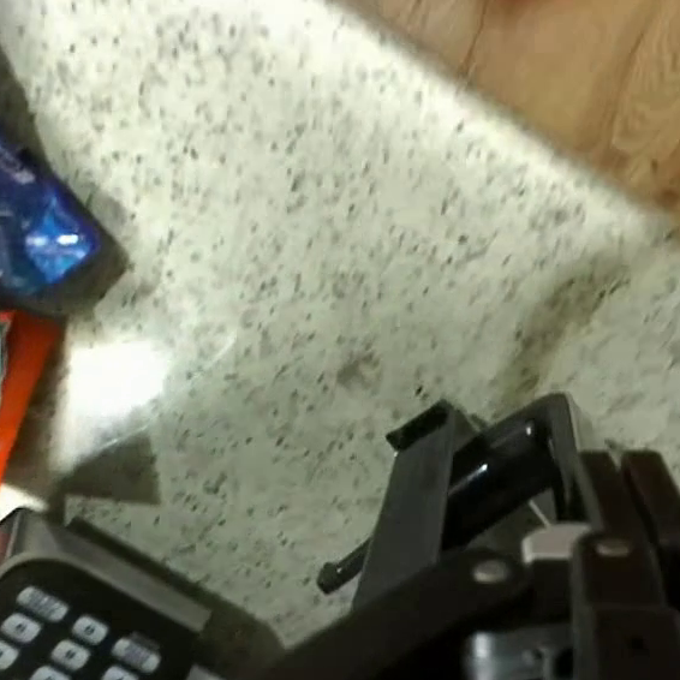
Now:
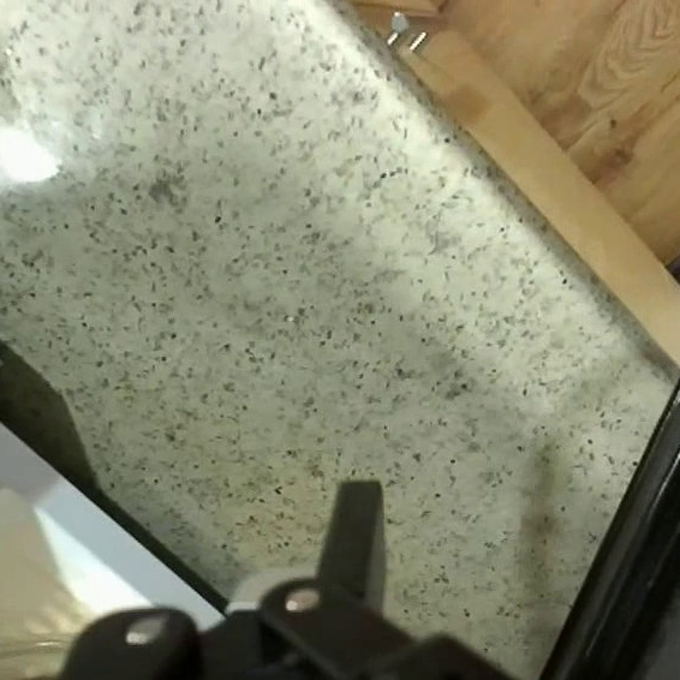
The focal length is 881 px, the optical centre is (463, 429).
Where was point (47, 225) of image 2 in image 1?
[226, 443]
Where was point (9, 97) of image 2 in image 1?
[165, 316]
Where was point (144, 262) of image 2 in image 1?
[342, 457]
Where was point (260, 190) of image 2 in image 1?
[462, 346]
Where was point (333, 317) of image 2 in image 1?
hidden
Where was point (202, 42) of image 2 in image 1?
[373, 201]
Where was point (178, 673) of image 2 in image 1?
on the gripper
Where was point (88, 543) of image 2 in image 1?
out of view
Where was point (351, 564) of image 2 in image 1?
on the gripper
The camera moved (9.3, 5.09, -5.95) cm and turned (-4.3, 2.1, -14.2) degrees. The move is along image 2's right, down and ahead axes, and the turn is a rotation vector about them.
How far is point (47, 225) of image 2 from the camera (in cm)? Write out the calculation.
Same point in image 1: (226, 443)
Lens distortion: small
With the camera's turn undone = (226, 443) rotated by (4.3, -2.1, 14.2) degrees = (202, 314)
Disparity in x = 202 − 47 = 155 px
Pixels from centre = 202 − 463 = -261 px
Depth = (focal length × move right − pixels from centre × move ahead) / disparity = (881 × 9.3 − (-261) × (-5.95)) / 155 = (8193.3 − 1552.95) / 155 = 6640.35 / 155 = 42.8 cm
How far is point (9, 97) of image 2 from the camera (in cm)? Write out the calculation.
Same point in image 1: (165, 316)
Lens distortion: small
With the camera's turn undone = (165, 316) rotated by (4.3, -2.1, 14.2) degrees = (170, 171)
Disparity in x = 170 − 9 = 161 px
Pixels from centre = 170 − 463 = -293 px
Depth = (focal length × move right − pixels from centre × move ahead) / disparity = (881 × 9.3 − (-293) × (-5.95)) / 161 = (8193.3 − 1743.35) / 161 = 6449.95 / 161 = 40.1 cm
